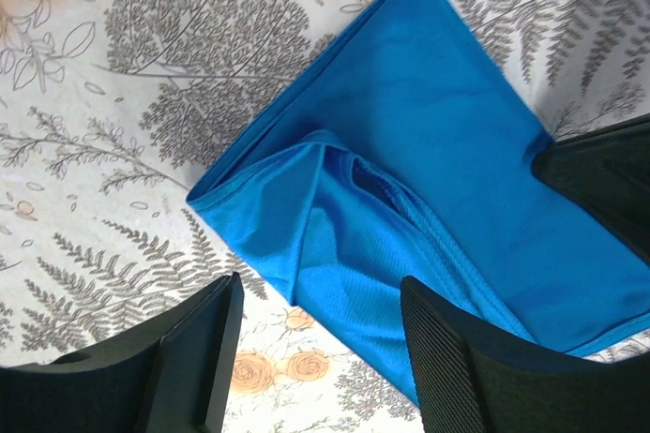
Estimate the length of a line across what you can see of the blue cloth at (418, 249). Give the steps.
True size ≈ 15.5 cm
Endpoints: (325, 327), (550, 141)
Size in pixels = √((550 − 325)² + (327 − 141)²) = 292 px
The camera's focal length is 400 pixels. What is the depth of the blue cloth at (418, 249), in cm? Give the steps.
Distance = focal length × true size ÷ size in pixels = 400 × 15.5 ÷ 292 = 21.2 cm
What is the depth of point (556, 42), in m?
0.19
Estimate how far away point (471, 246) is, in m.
0.23
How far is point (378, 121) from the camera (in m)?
0.20
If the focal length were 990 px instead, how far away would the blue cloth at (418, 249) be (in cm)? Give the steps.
Distance = focal length × true size ÷ size in pixels = 990 × 15.5 ÷ 292 = 52.6 cm
